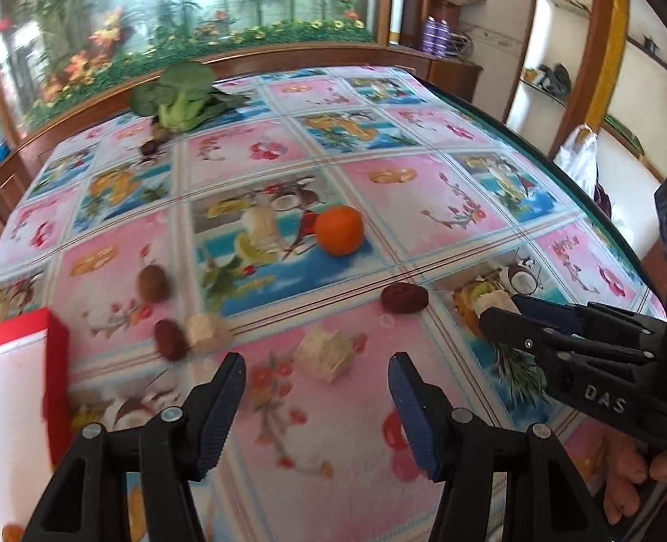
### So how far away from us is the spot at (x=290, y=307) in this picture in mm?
approx. 173 millimeters

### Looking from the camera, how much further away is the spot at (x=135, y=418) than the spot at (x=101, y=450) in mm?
approx. 73 millimeters

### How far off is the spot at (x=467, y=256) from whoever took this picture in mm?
approx. 210 millimeters

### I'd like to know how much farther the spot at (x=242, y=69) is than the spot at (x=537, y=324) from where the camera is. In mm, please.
approx. 822 millimeters

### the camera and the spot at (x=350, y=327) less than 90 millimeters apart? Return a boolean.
false

